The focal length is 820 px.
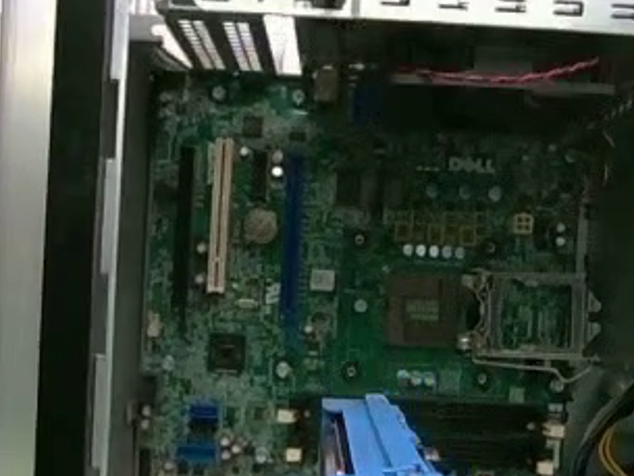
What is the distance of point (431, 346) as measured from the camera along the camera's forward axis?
1.514ft

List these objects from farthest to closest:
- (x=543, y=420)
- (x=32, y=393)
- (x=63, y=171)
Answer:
(x=32, y=393) → (x=543, y=420) → (x=63, y=171)

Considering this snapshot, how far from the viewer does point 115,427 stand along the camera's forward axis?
0.402 metres

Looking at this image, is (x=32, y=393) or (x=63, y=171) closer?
(x=63, y=171)

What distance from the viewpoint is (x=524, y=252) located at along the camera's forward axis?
46.5 cm

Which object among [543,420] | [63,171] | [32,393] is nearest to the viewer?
[63,171]

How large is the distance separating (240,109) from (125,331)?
5.53 inches

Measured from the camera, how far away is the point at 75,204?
0.316 metres

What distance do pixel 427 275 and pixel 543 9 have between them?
0.184 meters

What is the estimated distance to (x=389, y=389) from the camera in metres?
0.462

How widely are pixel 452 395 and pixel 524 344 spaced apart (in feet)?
0.166

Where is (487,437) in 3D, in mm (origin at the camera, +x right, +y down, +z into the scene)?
(96, 113, 456)

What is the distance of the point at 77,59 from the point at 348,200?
0.628 feet

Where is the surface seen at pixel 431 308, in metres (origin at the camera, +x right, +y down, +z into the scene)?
(0.065, 0.040, 0.464)

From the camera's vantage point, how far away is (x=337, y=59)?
1.369 feet

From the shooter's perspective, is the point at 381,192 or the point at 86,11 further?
the point at 381,192

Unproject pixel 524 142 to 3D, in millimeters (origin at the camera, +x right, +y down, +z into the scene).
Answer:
(118, -54, 469)

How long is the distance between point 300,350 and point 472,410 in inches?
4.06

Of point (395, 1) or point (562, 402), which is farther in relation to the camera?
point (562, 402)

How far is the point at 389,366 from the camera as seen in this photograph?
0.464 metres

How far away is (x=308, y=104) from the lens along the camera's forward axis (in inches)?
18.66

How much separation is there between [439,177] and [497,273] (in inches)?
2.49

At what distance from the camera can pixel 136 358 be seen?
1.495 feet
